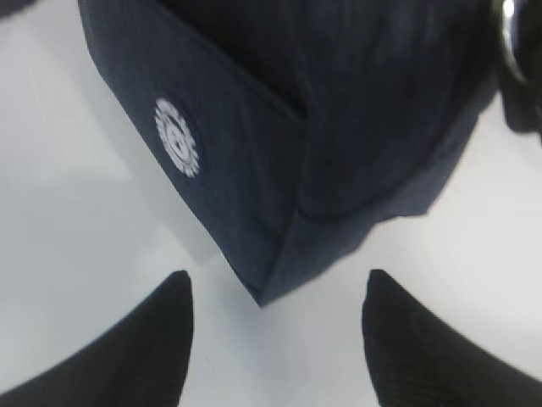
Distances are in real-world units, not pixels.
**Question:** How far is it from point 507,326 over to point 6,250?
**Answer:** Approximately 31.7 cm

**Question:** Could you figure out which of point 446,225 and point 522,393 is farther away?
**Answer:** Point 446,225

**Question:** is point 507,326 behind point 113,388 depth-wise
(Y/N)
**Answer:** Y

**Question:** For the log: distance between point 207,350 and point 113,388?
**Answer:** Approximately 18.4 cm

